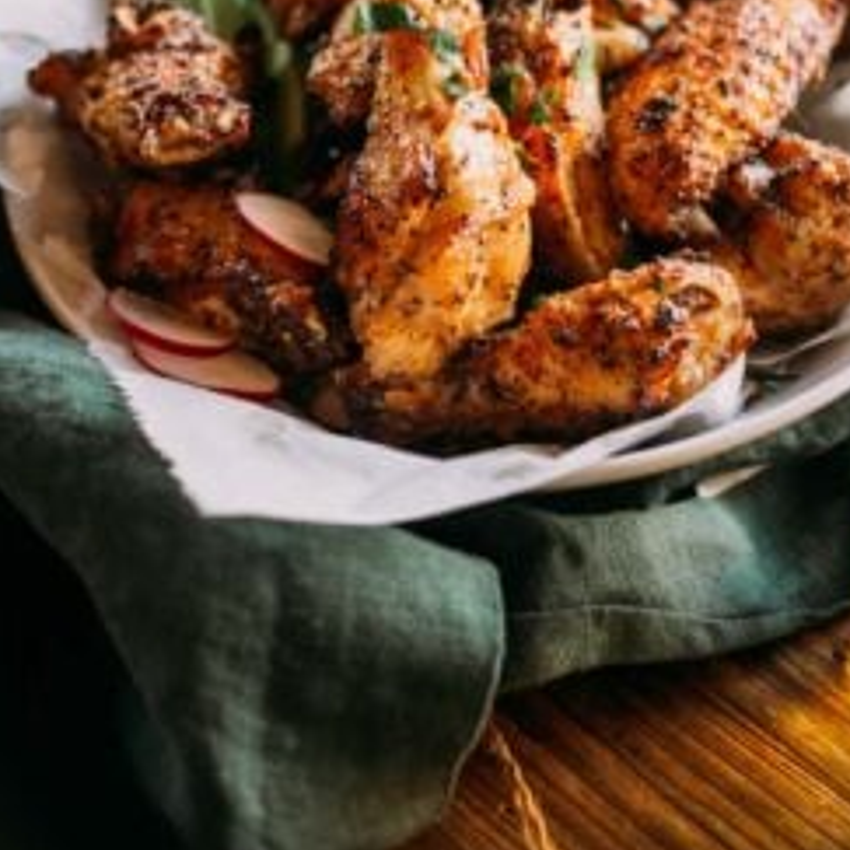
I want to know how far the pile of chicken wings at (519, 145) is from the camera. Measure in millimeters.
about 683 millimeters
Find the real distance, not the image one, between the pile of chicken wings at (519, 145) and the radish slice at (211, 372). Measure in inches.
about 3.4 inches
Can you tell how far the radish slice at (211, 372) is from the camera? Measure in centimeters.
about 65.9 centimeters
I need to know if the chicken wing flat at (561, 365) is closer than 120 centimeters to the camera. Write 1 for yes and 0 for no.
1
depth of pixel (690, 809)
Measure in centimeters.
about 61.2 centimeters
